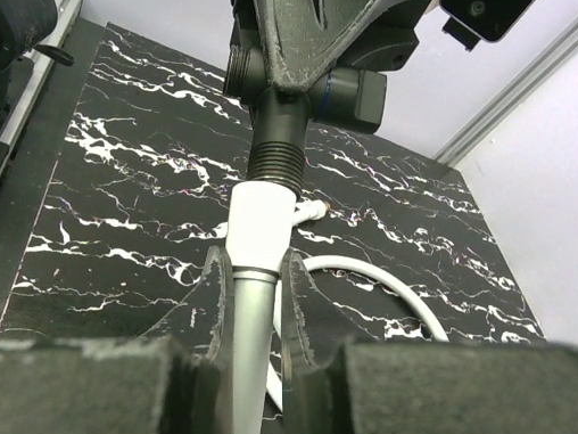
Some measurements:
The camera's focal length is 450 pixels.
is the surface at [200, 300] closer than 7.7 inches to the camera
Yes

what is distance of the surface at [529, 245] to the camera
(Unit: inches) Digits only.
29.6

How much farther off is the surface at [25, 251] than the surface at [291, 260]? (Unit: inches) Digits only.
8.6

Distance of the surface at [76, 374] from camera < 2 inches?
Yes

